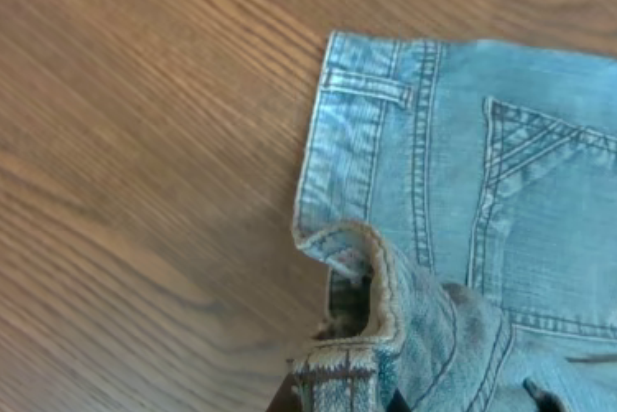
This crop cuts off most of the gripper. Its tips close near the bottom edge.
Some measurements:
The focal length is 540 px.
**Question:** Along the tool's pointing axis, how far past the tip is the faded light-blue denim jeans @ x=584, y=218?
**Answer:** 22 centimetres in the pointing direction.

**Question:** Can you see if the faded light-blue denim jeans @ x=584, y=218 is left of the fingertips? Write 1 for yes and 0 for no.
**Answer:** 0

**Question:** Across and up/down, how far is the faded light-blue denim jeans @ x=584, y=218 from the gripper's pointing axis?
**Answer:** Move 15 centimetres to the right and 7 centimetres down.

